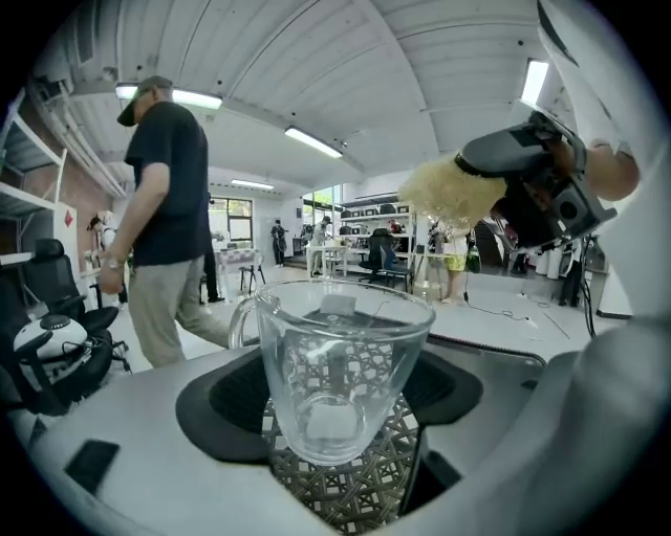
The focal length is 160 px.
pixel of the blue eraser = not in view
